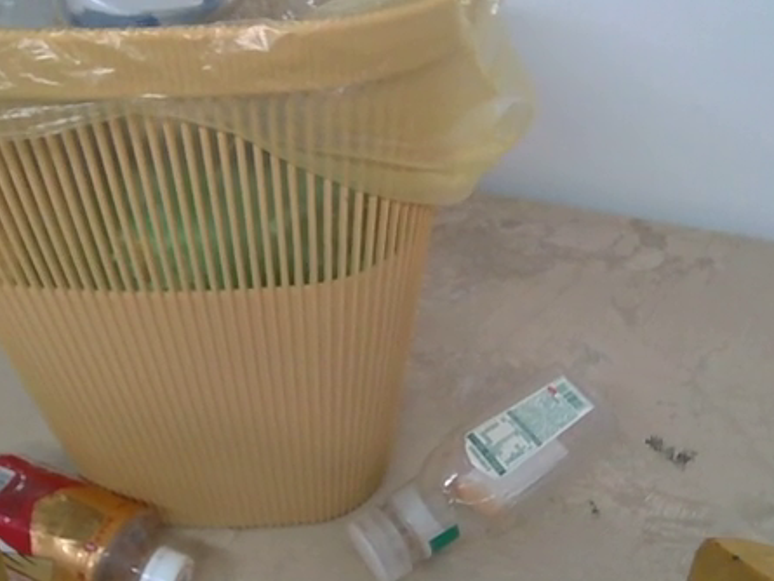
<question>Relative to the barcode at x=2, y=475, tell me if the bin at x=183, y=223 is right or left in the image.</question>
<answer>Right.</answer>
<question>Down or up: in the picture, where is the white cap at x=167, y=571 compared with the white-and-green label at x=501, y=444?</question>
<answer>Down.</answer>
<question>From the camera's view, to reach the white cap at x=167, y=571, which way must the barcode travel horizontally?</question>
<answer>Right.</answer>
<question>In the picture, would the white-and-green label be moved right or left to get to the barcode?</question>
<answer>Left.</answer>
